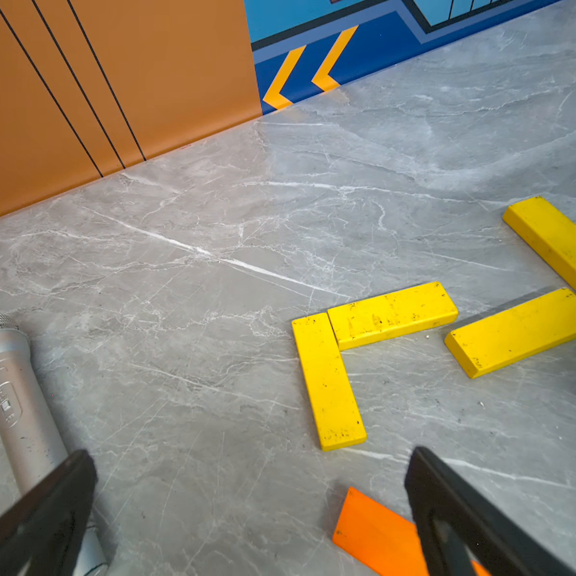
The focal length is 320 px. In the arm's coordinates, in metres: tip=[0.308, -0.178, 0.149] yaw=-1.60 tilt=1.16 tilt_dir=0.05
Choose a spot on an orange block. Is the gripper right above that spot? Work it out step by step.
Orange block: pixel (375, 534)
Where the gripper would land: (290, 516)
Offset right in the image: about 0.047 m
Offset up in the image: about -0.010 m
Image right, in the arm's axes = (cos(yaw), sin(yaw)) = (cos(-1.60), sin(-1.60)) = (-0.029, -1.000)
Image up, in the arm's axes = (-sin(yaw), cos(yaw)) = (1.000, -0.029)
Move = offset right * image right + offset up * image up = 0.047 * (-0.029, -1.000) + (-0.010) * (1.000, -0.029) = (-0.011, -0.047) m
New position = tip + move = (0.308, -0.178) + (-0.011, -0.047) = (0.297, -0.225) m
Length of the move = sqrt((-0.011)^2 + (-0.047)^2) = 0.048 m
Lined up (within 0.02 m)? 0.048 >= 0.02, so no
